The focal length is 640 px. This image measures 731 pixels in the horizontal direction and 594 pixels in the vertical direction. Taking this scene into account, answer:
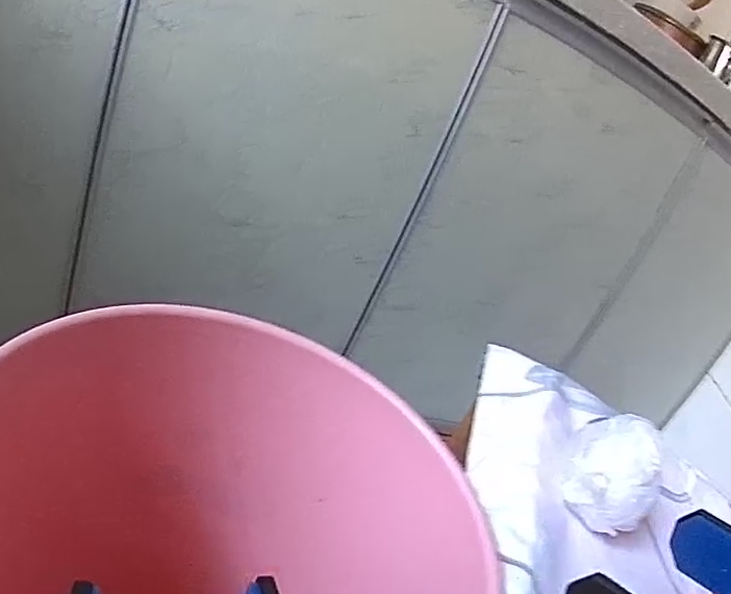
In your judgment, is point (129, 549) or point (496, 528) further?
point (129, 549)

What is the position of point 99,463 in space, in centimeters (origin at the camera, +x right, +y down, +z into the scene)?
(-13.3, 8.2, 29.4)

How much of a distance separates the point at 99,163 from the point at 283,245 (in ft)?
0.816

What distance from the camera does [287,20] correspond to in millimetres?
649

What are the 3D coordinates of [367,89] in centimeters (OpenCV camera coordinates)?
(1.3, -23.9, 71.8)

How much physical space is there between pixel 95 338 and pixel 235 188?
50.7cm

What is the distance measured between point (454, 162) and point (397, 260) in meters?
0.155

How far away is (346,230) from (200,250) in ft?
0.604

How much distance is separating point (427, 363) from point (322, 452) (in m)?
0.681

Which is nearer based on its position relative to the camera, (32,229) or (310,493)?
(310,493)

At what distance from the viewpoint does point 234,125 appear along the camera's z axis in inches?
27.57

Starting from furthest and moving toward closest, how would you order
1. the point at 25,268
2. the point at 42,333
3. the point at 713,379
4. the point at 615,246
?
the point at 713,379
the point at 615,246
the point at 25,268
the point at 42,333

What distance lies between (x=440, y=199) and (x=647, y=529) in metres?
0.550

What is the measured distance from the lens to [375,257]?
2.795 feet

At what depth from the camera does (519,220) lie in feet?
2.869

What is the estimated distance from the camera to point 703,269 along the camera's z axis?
1022 millimetres

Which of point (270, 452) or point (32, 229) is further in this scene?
point (32, 229)

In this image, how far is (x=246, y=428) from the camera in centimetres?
32.0

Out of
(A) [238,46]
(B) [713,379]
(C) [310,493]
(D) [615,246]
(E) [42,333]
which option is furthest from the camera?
(B) [713,379]

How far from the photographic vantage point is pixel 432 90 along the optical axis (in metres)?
0.739

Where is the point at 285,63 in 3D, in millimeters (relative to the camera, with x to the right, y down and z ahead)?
(-72, -259, 676)

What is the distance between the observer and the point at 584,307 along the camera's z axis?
1.000m

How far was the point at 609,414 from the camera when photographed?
39.9cm
